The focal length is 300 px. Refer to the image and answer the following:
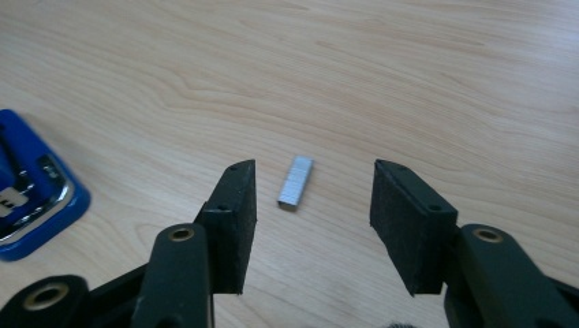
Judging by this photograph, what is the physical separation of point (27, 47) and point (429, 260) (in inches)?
16.32

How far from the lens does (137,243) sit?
17.6 cm

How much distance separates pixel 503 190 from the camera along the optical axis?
7.14 inches

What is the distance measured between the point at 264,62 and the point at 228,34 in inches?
2.45

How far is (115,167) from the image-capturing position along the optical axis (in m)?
0.211

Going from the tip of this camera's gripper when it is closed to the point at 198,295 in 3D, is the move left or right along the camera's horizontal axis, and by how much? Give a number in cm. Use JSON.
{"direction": "left", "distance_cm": 2.4}

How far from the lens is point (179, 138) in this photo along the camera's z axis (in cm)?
22.3

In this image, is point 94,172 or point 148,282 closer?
point 148,282

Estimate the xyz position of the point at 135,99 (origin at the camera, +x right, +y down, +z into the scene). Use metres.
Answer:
(-0.131, -0.055, 0.252)

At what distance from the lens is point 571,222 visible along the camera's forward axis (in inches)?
6.60

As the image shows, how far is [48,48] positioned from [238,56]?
20.5cm

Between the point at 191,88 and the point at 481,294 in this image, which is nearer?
the point at 481,294

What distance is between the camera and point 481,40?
0.889 ft

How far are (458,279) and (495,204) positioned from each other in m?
0.140

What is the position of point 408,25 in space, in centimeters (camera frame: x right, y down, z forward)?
(11.9, -13.7, 29.2)

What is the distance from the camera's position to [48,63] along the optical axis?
29.1cm

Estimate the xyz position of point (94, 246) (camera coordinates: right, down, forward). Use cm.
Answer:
(-11.6, 5.0, 17.7)

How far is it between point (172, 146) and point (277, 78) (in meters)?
0.104

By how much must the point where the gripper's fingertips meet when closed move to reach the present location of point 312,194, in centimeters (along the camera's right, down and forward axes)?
(0.6, 1.3, 7.6)

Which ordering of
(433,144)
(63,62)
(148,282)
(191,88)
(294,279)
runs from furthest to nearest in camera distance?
1. (63,62)
2. (191,88)
3. (433,144)
4. (294,279)
5. (148,282)

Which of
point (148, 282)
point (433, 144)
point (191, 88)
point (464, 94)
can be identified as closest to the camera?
point (148, 282)

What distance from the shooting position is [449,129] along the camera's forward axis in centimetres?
21.3

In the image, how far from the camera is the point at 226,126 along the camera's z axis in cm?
22.7

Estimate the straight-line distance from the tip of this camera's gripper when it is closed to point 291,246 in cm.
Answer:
7.1

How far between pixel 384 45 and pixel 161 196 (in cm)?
23.0

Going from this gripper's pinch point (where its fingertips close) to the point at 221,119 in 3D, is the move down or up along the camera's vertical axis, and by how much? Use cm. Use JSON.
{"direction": "up", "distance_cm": 4.1}
